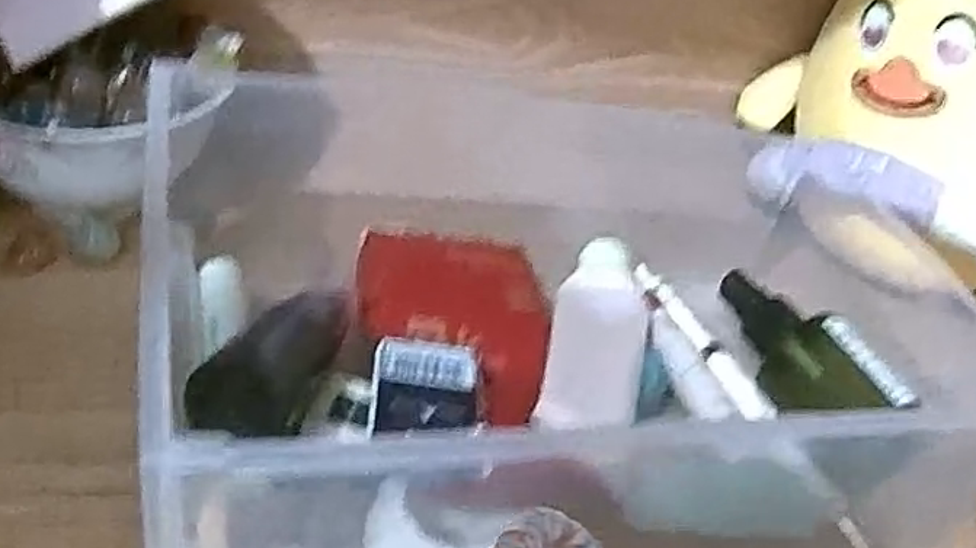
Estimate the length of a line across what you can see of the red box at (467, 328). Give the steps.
Real size ~ 5.9 cm
Edges: (355, 307), (548, 344)
Size in pixels = sqrt((548 - 355)**2 + (344 - 307)**2) = 197 px
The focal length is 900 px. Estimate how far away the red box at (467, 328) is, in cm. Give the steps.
Depth = focal length * real size / size in pixels = 900 * 5.9 / 197 = 27.0 cm
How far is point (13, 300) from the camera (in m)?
0.271
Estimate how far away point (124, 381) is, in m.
0.256
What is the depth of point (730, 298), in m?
0.322
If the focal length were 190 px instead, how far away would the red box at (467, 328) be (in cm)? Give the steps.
Depth = focal length * real size / size in pixels = 190 * 5.9 / 197 = 5.7 cm
